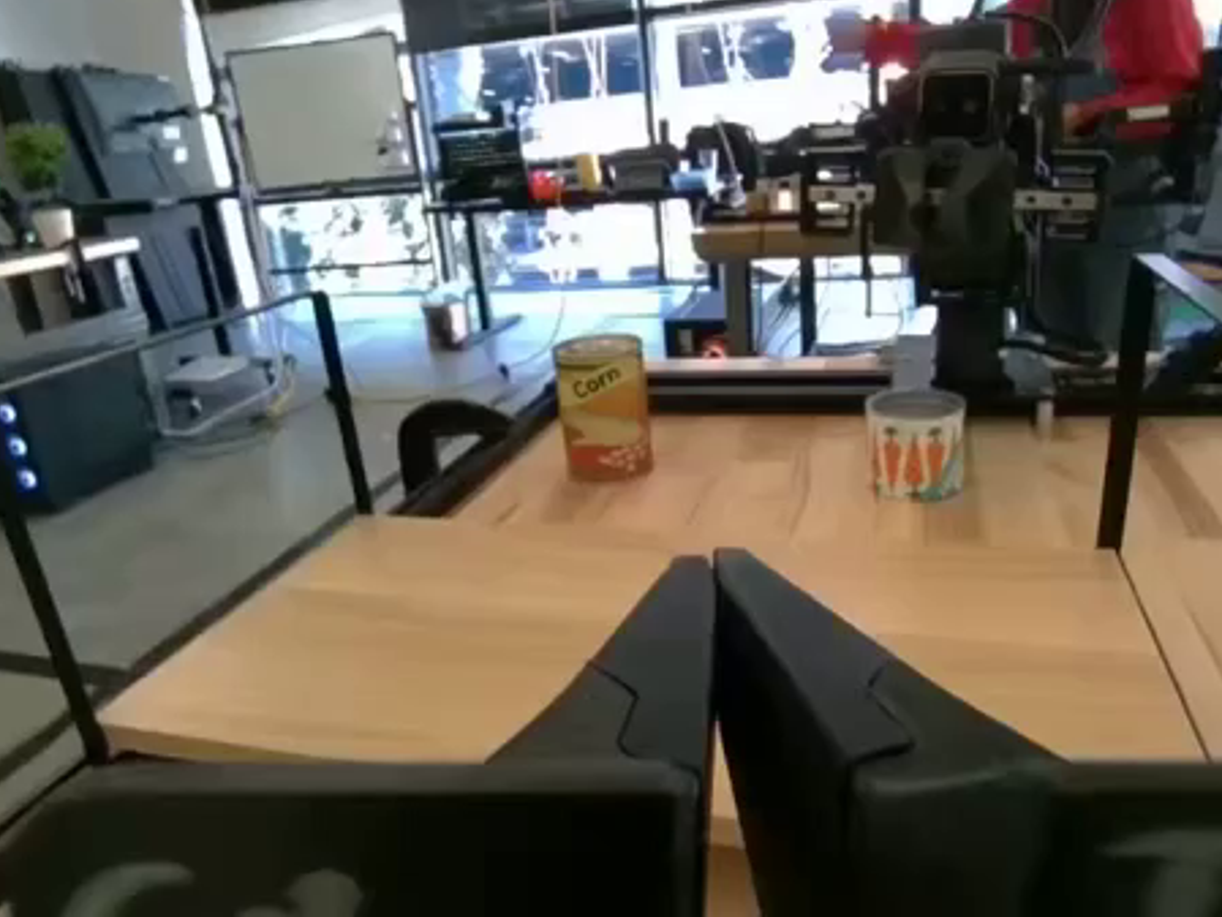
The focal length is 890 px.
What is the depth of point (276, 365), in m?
3.824
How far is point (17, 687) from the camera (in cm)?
203.4
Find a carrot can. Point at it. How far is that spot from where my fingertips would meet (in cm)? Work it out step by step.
Where the fingertips would meet: at (705, 590), depth ~ 11.0 cm
Carrot can: at (600, 360), depth ~ 62.8 cm
Forward = object depth - fingertip depth = 62.8 - 11.0 = 51.8 cm
Right of the fingertips ~ -2.7 cm
Down from the fingertips ~ -7.3 cm
Distance = sqrt(forward**2 + right**2 + down**2) = sqrt(51.8**2 + (-2.7)**2 + (-7.3)**2) = 52.4 cm
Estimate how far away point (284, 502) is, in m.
2.955
